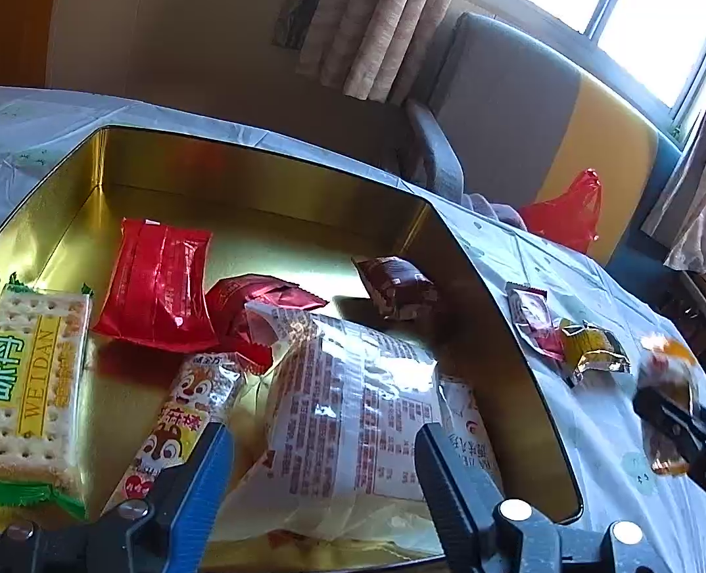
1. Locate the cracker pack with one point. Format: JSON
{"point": [23, 389]}
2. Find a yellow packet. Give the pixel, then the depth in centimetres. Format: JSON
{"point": [595, 353], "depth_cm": 32.0}
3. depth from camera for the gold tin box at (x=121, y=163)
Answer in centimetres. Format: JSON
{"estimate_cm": 26.2}
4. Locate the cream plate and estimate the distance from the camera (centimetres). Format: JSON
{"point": null, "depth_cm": null}
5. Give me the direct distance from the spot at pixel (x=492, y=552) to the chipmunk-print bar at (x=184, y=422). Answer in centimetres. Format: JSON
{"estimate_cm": 11.5}
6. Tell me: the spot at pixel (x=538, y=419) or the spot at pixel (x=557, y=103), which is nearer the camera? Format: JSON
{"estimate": "spot at pixel (x=538, y=419)"}
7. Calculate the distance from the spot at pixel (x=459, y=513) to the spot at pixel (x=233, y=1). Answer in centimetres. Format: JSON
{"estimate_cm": 144.5}
